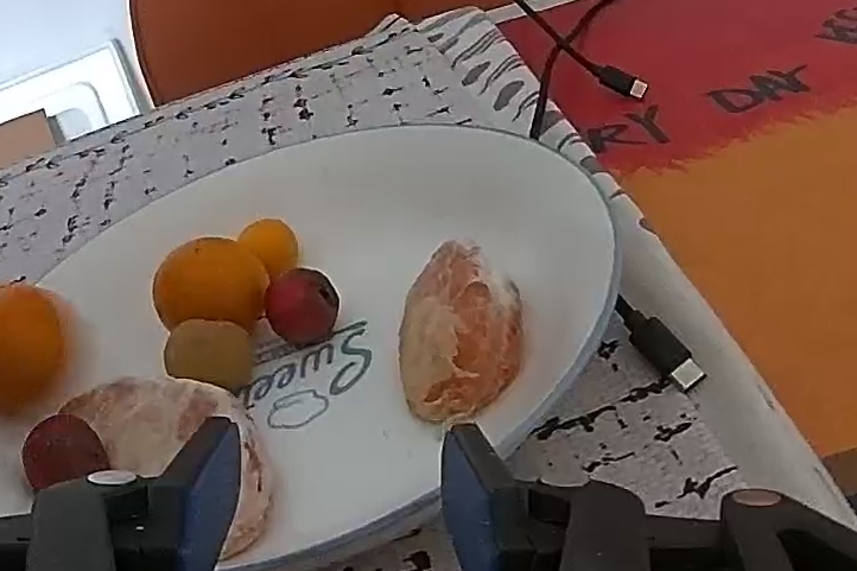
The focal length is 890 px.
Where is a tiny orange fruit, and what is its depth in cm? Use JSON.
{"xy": [17, 336], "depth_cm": 25.8}
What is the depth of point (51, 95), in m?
1.76
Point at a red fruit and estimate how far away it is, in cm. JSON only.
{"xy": [300, 304], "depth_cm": 28.3}
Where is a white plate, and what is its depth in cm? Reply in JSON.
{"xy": [373, 202], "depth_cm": 32.5}
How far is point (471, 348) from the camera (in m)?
0.23
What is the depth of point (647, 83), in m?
0.40
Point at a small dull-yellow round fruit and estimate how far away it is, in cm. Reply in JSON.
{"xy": [274, 245], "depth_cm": 30.2}
